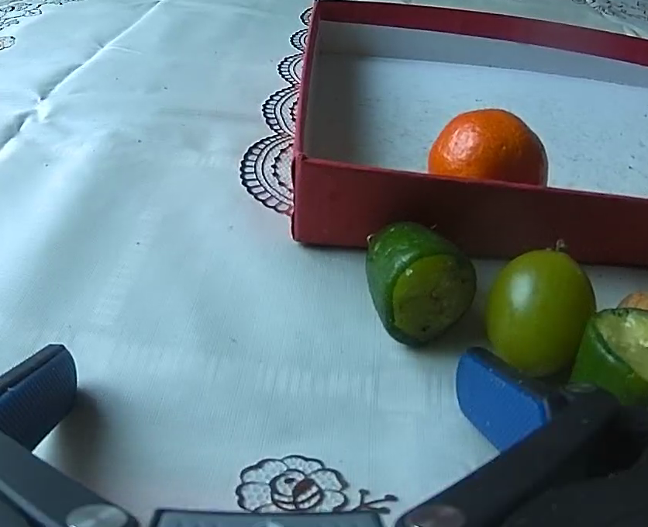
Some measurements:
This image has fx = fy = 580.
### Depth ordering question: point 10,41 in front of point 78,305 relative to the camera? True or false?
False.

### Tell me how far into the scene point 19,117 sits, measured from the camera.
26.2 cm from the camera.

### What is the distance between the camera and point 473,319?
Close to 18.1 cm.

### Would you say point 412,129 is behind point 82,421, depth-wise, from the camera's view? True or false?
True.

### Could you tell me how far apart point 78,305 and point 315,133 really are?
About 13.6 cm, straight-line.

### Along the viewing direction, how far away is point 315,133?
Looks like 26.0 cm.

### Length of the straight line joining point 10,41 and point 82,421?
Roughly 32.7 cm.

